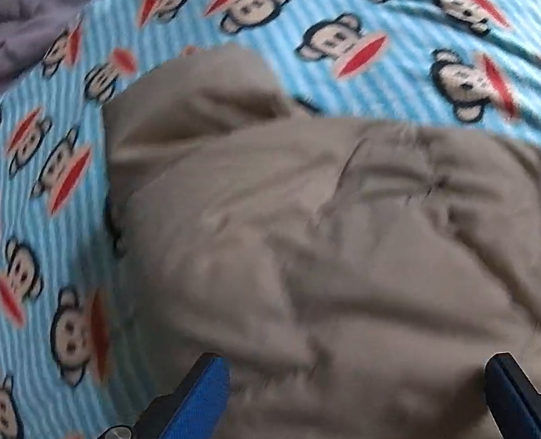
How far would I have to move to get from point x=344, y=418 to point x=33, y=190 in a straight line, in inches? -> 14.5 in
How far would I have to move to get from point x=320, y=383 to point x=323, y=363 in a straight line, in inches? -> 0.3 in
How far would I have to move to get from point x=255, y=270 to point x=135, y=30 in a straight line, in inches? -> 14.6 in
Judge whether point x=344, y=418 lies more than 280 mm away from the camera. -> no
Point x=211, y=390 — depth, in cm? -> 10.9 cm
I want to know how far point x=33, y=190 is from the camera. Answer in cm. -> 34.3 cm
